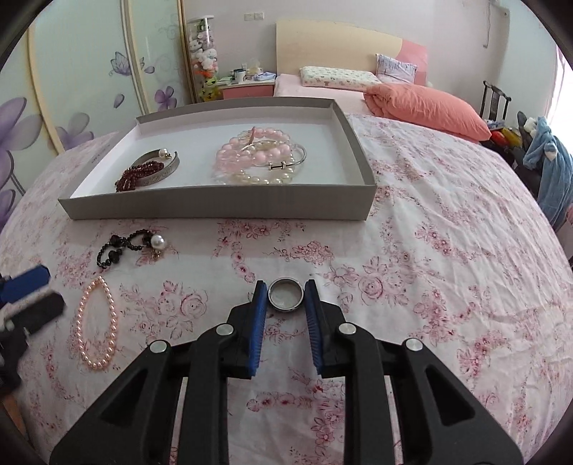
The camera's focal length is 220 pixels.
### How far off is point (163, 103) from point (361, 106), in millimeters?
roughly 1476 millimeters

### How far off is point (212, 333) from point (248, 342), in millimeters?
roughly 14 millimeters

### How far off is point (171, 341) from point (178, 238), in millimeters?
roughly 78 millimeters

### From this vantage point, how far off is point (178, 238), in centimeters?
The camera is 15.3 centimeters from point (178, 238).

